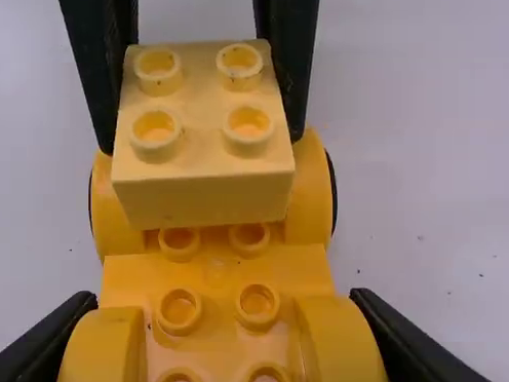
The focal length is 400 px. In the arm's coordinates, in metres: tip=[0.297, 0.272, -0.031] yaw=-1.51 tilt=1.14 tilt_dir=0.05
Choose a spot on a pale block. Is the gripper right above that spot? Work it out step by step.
Pale block: pixel (203, 200)
Going straight down, the gripper lands at: (227, 313)
Error right in the picture ≈ -0.004 m
Error up in the picture ≈ 0.009 m
Picture right, in the arm's axes = (cos(yaw), sin(yaw)) = (cos(-1.51), sin(-1.51)) = (0.061, -0.998)
Picture up, in the arm's axes = (-sin(yaw), cos(yaw)) = (0.998, 0.061)
Move = error right × picture right + error up × picture up = -0.004 × (0.061, -0.998) + 0.009 × (0.998, 0.061) = (0.009, 0.005) m
Goal = tip + move = (0.297, 0.272) + (0.009, 0.005) = (0.306, 0.277) m
Distance to move = √(0.009² + 0.005²) = 0.010 m
Lined up (within 0.02 m)? 0.010 < 0.02, so yes
